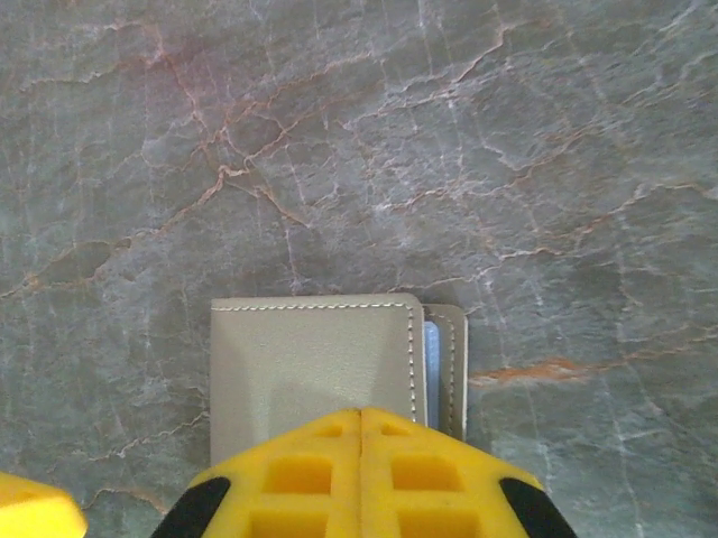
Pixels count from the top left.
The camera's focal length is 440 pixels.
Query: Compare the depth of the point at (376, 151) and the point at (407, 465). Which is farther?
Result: point at (376, 151)
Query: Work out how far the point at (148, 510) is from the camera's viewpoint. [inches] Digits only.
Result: 6.7
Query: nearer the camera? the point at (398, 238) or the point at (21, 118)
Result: point at (398, 238)
